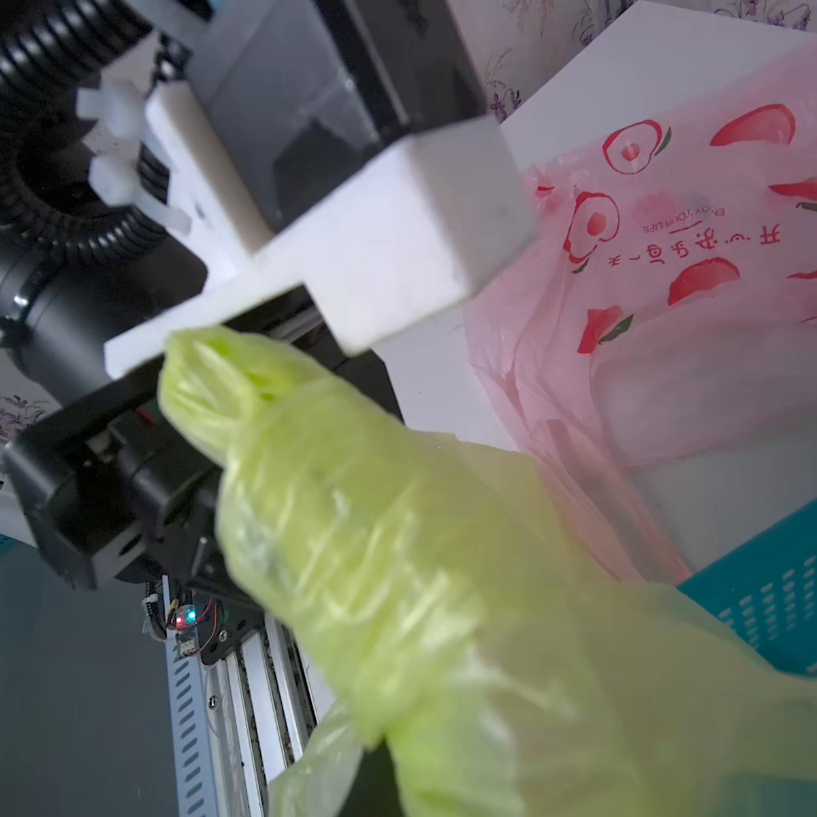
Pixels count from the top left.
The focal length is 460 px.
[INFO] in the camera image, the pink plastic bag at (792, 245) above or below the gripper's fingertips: above
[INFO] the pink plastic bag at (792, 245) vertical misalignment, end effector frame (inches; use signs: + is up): 1.3
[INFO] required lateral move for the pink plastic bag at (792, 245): right
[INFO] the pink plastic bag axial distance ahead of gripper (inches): 12.2
